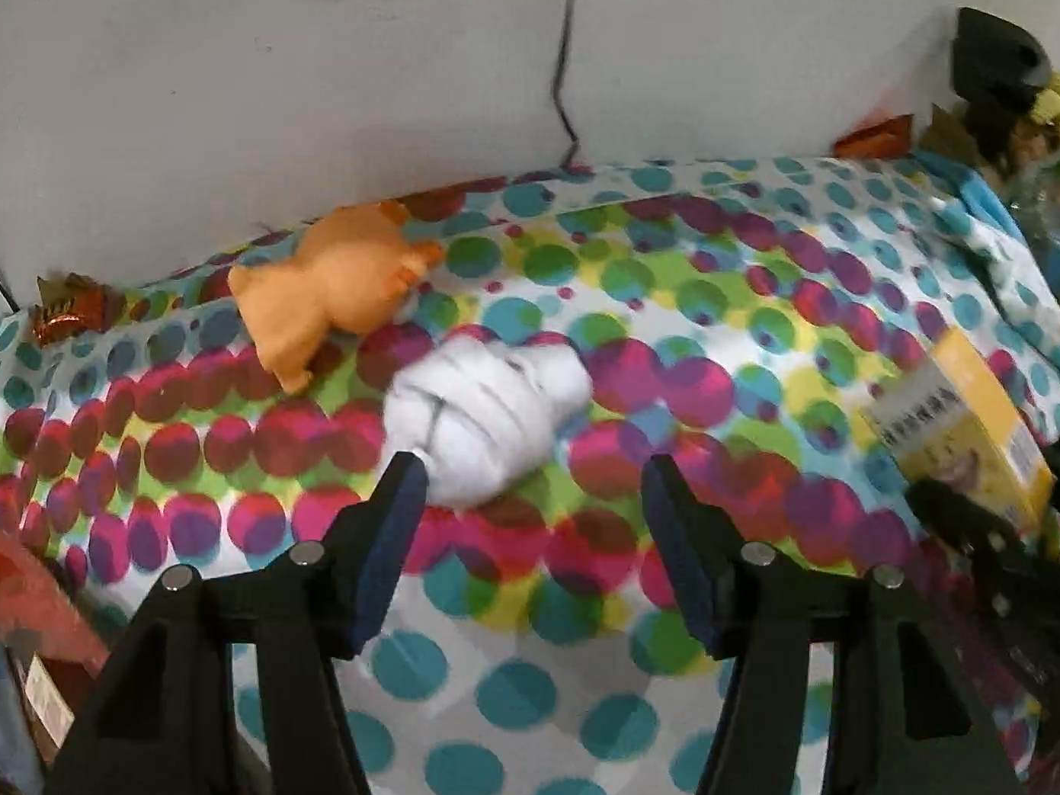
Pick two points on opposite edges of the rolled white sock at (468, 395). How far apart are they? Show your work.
Real size ≈ 4.8 cm
Edge pixels: (437, 347), (522, 476)
Size in pixels = √((522 − 437)² + (476 − 347)²) = 154 px
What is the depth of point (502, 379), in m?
0.14
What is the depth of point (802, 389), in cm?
17.2
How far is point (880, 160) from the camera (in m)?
0.27
